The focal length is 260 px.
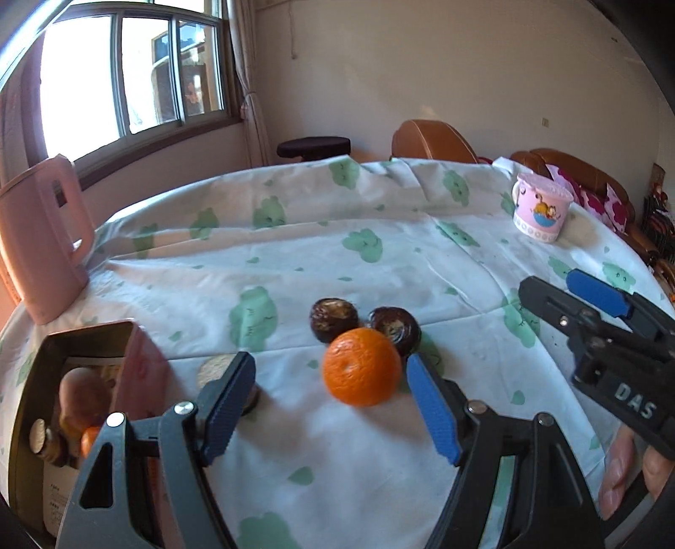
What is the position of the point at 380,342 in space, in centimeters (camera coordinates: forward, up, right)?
(13.9, -2.9, 2.8)

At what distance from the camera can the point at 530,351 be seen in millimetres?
159

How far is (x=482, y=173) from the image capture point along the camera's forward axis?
360 millimetres

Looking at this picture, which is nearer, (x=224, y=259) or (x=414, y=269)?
(x=414, y=269)

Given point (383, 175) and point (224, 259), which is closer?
point (224, 259)

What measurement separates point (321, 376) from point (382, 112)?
7.957 ft

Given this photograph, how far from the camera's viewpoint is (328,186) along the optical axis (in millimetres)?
337

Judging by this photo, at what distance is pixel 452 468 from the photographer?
109mm

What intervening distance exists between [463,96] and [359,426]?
2.62 meters

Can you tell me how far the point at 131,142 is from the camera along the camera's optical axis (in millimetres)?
886

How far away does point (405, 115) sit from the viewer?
1869 mm

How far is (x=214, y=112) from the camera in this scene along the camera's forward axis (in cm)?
151.9

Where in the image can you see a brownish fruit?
(80, 392)

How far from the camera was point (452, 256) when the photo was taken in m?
0.26

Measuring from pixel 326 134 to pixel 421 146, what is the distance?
1286 mm

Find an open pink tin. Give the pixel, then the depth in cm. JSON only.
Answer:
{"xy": [139, 362], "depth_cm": 13.2}

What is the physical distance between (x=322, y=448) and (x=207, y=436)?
3.42 inches

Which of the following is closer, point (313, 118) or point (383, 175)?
point (383, 175)

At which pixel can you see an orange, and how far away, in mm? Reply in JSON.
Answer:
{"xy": [361, 366], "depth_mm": 131}

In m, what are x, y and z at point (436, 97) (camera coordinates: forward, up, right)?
(1.688, 1.706, 0.950)
